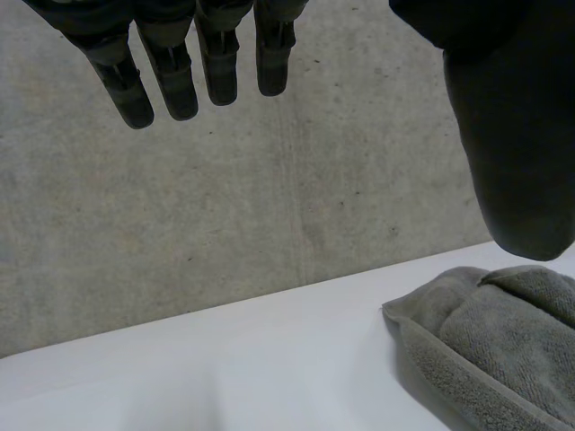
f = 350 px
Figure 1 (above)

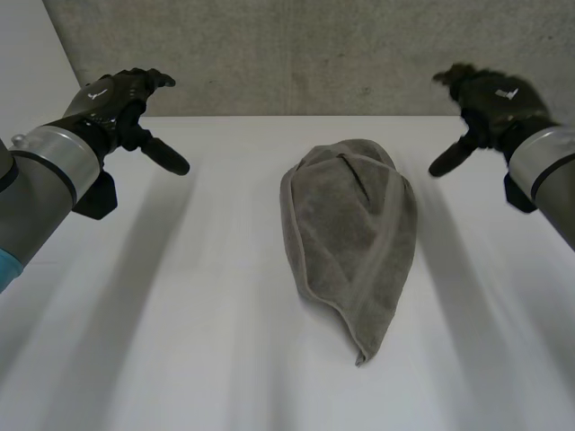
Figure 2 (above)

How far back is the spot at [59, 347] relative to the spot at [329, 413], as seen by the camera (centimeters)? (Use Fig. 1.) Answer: 21.1
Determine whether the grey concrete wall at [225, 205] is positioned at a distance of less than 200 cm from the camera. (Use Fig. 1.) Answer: yep
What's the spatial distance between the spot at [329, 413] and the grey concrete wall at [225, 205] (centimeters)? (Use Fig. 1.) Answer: 39.2
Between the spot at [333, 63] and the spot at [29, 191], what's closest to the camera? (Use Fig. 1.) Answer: spot at [29, 191]
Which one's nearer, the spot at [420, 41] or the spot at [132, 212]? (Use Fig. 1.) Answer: spot at [132, 212]
